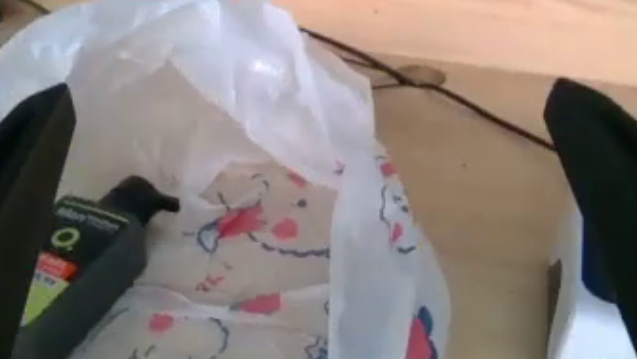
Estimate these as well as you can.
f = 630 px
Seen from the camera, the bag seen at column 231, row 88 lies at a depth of 39 cm.
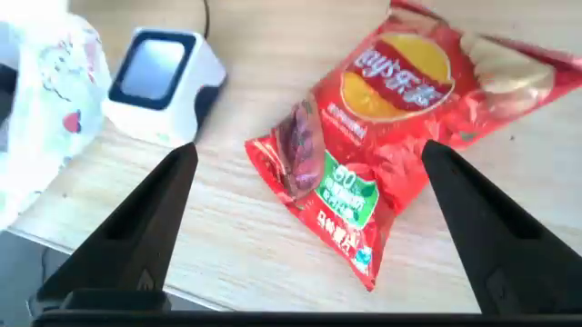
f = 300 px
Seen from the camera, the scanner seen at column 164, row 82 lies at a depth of 31 cm.
